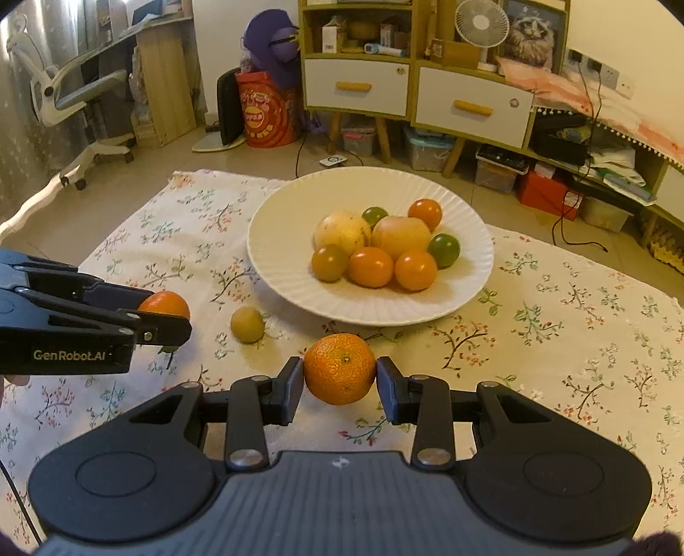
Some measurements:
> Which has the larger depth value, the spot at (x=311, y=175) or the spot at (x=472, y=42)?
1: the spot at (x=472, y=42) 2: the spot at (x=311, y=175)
1
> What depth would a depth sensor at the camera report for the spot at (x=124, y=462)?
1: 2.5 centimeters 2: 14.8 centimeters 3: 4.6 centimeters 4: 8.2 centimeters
3
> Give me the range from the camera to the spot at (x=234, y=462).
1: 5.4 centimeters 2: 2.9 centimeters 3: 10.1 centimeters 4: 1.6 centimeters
1
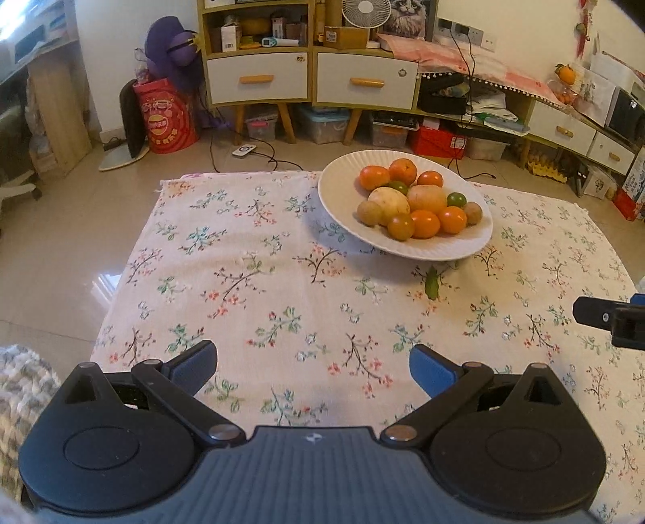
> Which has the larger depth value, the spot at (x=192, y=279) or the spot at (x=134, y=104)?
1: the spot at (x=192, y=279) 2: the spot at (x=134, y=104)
2
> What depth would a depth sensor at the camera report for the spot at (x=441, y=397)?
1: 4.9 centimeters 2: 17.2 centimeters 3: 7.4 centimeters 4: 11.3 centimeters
3
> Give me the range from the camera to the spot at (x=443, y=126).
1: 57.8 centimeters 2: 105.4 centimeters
2
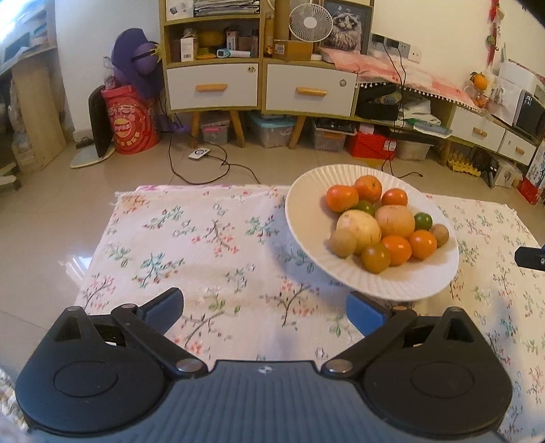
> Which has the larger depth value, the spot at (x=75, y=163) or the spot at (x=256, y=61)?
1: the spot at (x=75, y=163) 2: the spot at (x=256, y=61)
1
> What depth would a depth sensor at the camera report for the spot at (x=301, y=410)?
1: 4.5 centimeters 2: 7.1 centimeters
1
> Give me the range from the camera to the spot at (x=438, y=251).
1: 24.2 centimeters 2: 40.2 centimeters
1
